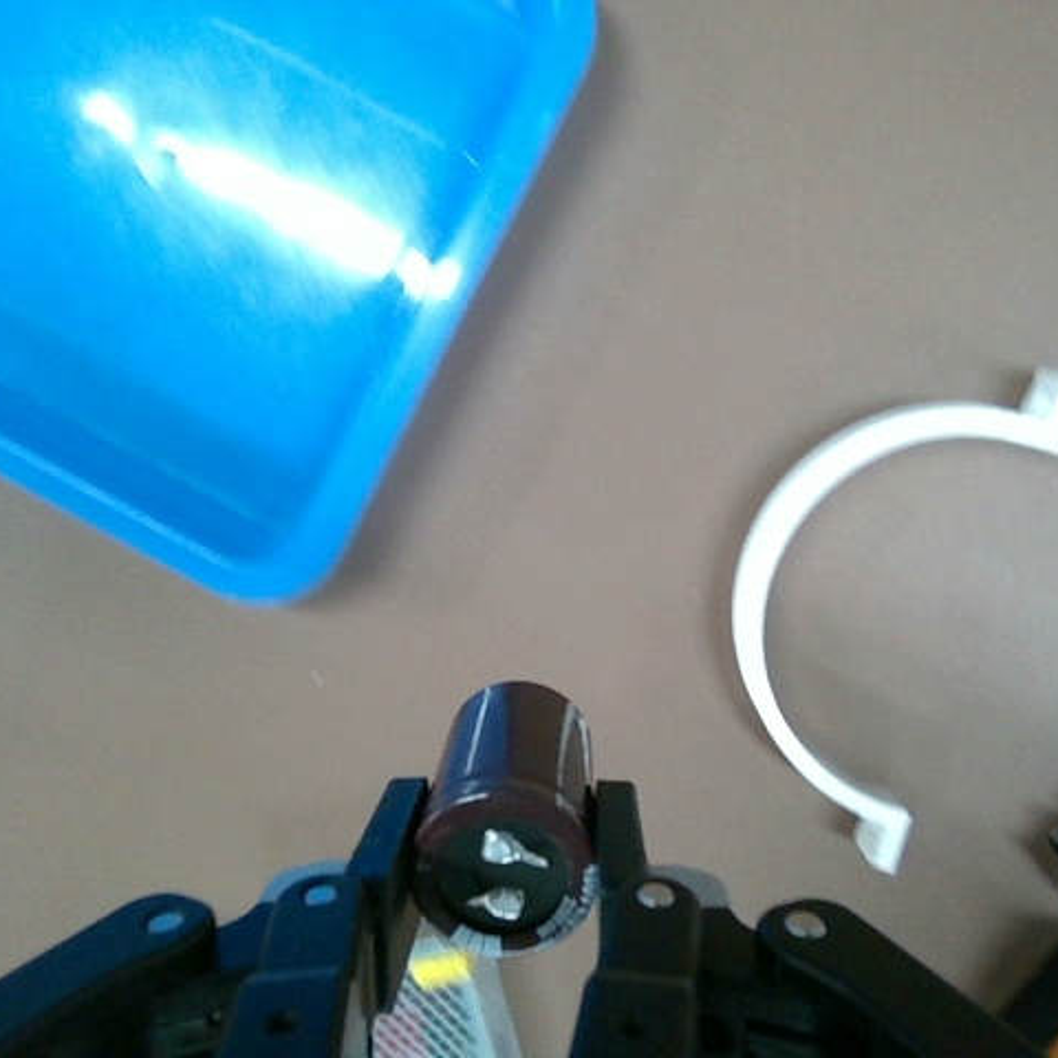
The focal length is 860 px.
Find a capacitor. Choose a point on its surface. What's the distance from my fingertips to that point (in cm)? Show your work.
Where the fingertips would meet: pixel (508, 861), depth ≈ 16.4 cm
Capacitor: pixel (505, 814), depth ≈ 13.3 cm
Ahead = object depth − fingertip depth = 13.3 − 16.4 = -3.1 cm
Right of the fingertips ≈ 0.1 cm
Down from the fingertips ≈ -1.9 cm
Total distance = √(ahead² + right² + down²) = √((-3.1)² + 0.1² + (-1.9)²) = 3.6 cm
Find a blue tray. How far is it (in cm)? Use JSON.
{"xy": [181, 287], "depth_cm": 33.6}
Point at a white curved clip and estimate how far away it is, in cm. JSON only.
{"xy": [752, 622], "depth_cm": 32.3}
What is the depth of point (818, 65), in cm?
31.1
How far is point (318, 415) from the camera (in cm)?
33.9
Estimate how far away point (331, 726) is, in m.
0.359
